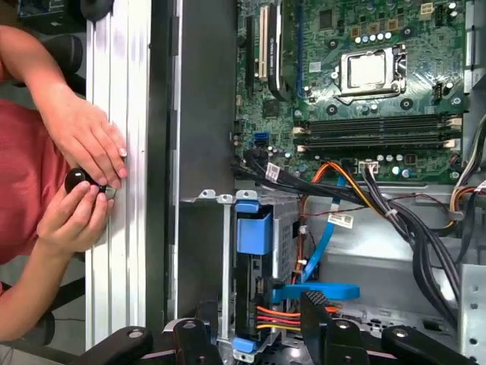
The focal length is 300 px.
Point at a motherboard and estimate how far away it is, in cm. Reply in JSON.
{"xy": [353, 83], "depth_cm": 32.7}
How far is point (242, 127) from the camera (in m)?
0.382
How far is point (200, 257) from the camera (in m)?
0.315
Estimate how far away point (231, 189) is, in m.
0.387
